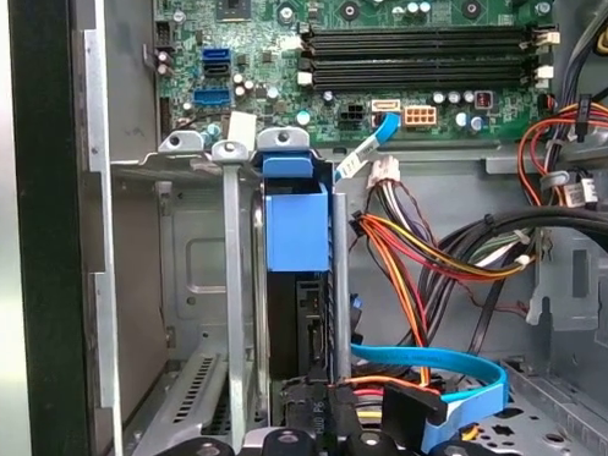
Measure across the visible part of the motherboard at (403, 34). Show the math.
Actual span ≈ 24.3 cm
Opposite edges: (155, 34), (557, 34)
Apparent span = 557 − 155 = 402 px
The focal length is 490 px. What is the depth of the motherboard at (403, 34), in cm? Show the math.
Depth = focal length × actual span / apparent span = 490 × 24.3 / 402 = 29.6 cm
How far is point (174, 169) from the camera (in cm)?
20.8
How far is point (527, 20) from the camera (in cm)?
30.1
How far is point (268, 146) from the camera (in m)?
0.161
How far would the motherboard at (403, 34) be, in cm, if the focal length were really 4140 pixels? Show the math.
Depth = focal length × actual span / apparent span = 4140 × 24.3 / 402 = 250.3 cm
